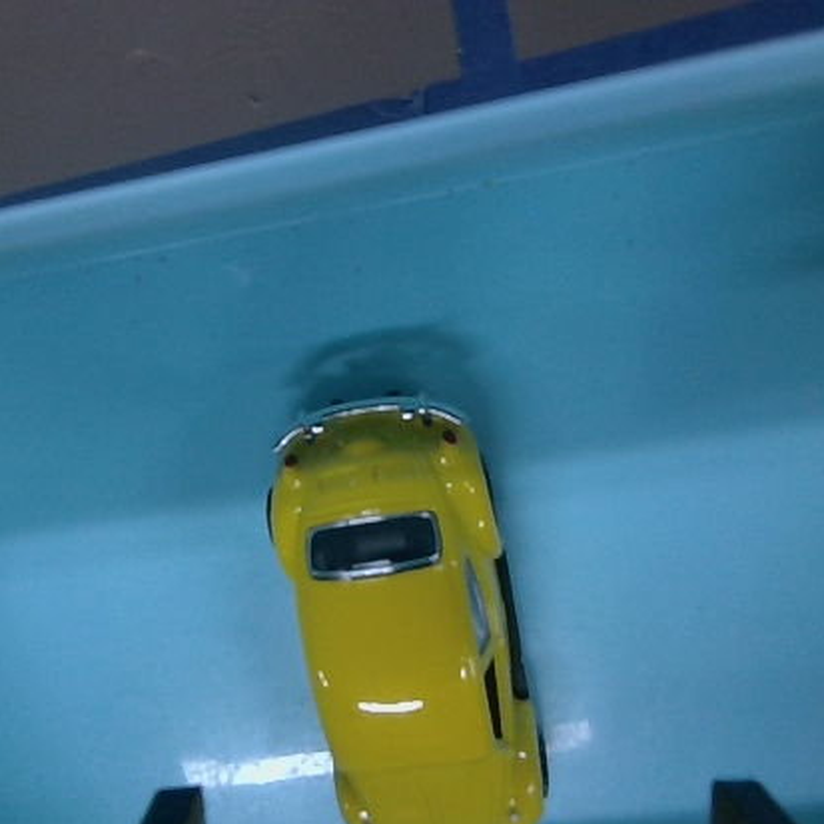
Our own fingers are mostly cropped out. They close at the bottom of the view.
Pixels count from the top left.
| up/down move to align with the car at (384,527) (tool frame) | 2 inches up |
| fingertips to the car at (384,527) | 2 inches |
